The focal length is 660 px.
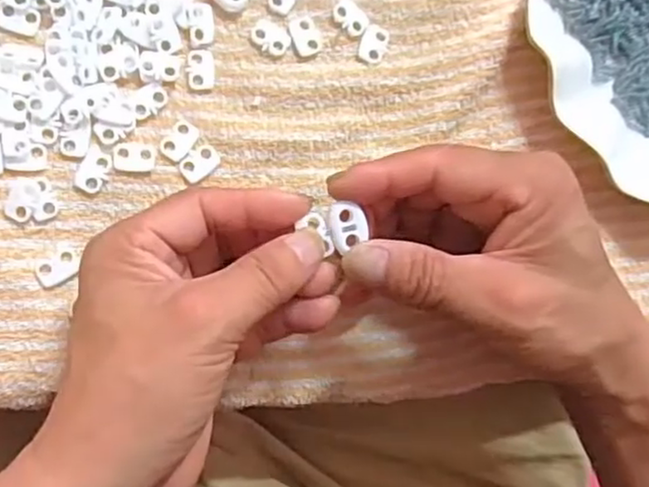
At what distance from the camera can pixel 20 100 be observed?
0.268m

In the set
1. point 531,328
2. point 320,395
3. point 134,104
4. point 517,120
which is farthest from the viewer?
point 517,120

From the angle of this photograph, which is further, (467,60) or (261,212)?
(467,60)

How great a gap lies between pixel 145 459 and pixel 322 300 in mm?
92

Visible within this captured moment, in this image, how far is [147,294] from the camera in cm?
22.9

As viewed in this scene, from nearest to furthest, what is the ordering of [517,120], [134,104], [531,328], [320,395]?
1. [531,328]
2. [134,104]
3. [320,395]
4. [517,120]

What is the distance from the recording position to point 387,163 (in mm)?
264

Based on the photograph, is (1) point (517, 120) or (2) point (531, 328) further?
(1) point (517, 120)

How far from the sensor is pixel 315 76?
1.035ft

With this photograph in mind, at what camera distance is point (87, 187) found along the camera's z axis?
11.06 inches

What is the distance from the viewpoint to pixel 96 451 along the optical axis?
20.7cm

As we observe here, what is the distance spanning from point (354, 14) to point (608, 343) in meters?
0.179

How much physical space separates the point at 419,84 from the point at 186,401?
19.6cm

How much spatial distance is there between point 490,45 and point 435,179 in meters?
0.111

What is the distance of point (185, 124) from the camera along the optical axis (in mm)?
295

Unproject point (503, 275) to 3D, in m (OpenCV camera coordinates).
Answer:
(0.064, 0.011, 0.261)

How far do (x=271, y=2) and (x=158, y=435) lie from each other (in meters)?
0.203

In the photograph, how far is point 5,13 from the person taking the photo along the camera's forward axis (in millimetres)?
270

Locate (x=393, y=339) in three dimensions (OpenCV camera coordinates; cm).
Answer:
(3.1, 4.4, 32.5)

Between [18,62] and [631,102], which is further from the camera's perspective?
[631,102]

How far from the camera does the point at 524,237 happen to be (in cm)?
26.3

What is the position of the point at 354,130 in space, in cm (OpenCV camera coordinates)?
(1.4, -5.5, 32.3)

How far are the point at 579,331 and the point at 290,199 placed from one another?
11.5 cm
